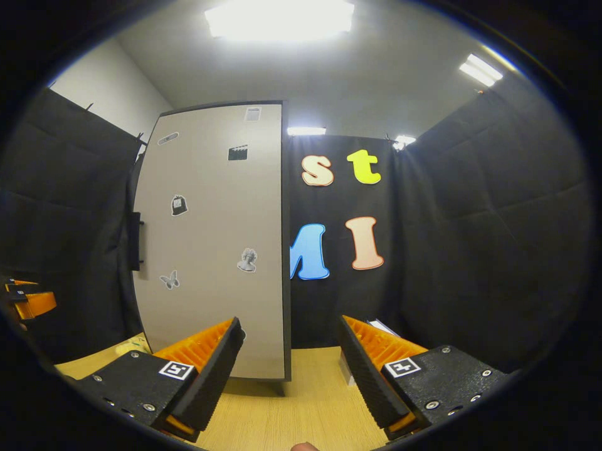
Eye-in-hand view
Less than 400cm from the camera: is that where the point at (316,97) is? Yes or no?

yes

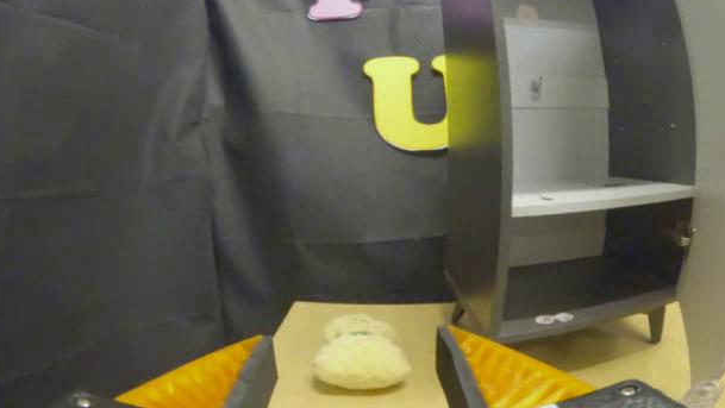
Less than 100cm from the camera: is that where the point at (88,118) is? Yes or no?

yes

